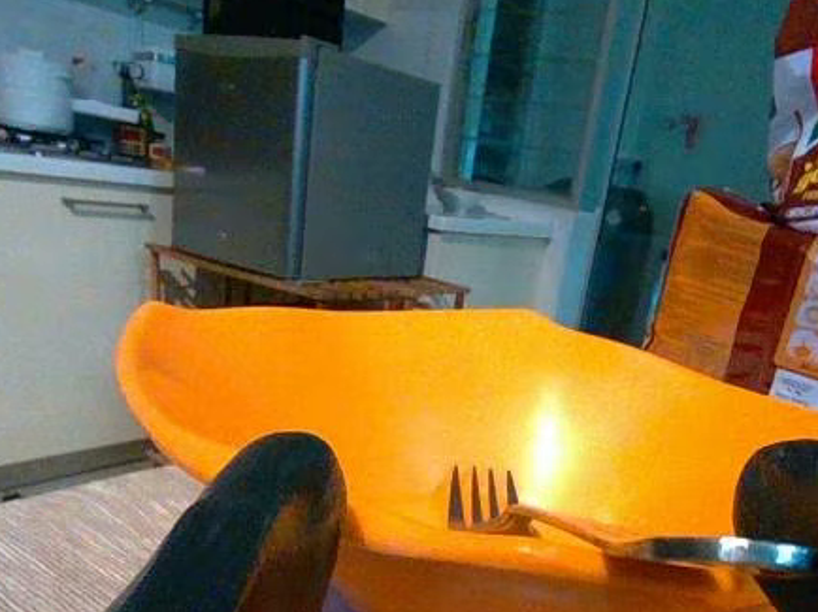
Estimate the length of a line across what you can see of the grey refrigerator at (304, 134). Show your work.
True size ~ 44.2 cm
Edge pixels: (298, 277), (309, 40)
Size in the image = sqrt((309 - 298)**2 + (277 - 40)**2) = 237 px
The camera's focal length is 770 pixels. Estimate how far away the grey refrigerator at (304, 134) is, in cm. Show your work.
Distance from the camera = focal length * true size / size in the image = 770 * 44.2 / 237 = 143.6 cm
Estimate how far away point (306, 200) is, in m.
1.520
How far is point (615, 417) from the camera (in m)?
0.267
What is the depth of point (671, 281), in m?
0.515
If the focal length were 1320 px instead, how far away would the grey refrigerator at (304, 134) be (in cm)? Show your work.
Distance from the camera = focal length * true size / size in the image = 1320 * 44.2 / 237 = 246.2 cm
